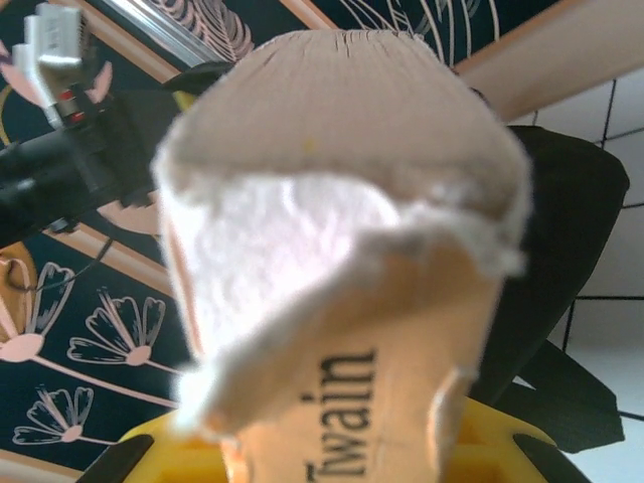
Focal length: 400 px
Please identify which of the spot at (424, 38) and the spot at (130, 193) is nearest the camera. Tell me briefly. The spot at (130, 193).
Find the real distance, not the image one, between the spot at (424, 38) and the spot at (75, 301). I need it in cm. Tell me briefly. Approximately 69.2 centimetres.
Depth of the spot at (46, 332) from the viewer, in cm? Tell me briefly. It's about 63.0 centimetres away.
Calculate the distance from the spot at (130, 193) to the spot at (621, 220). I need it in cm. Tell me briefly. Roughly 44.4 centimetres in a straight line.
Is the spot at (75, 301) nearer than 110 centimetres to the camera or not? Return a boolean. true
